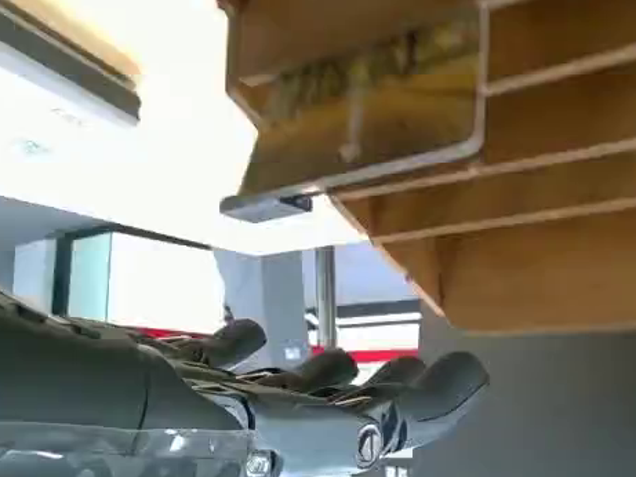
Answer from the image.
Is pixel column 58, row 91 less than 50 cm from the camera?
yes

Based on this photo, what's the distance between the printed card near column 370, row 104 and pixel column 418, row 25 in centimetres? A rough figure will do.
2 cm

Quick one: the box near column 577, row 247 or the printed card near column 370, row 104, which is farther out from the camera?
the box

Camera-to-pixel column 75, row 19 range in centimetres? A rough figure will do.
26 cm

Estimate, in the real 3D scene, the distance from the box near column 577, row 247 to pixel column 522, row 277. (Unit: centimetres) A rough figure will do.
2 cm

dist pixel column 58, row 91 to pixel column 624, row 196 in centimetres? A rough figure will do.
24 cm

